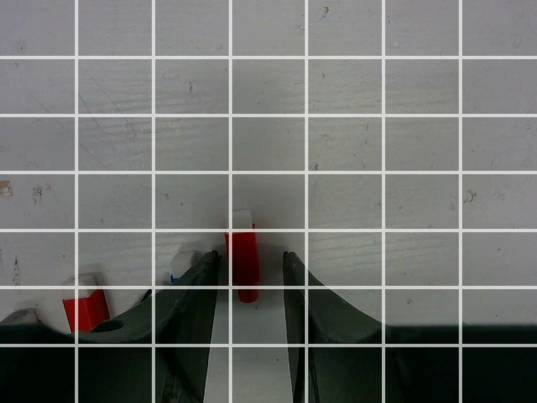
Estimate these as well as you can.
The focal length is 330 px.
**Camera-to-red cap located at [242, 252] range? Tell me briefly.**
Around 13.9 centimeters.

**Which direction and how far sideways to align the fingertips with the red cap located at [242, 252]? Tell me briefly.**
0.5 centimeters left.

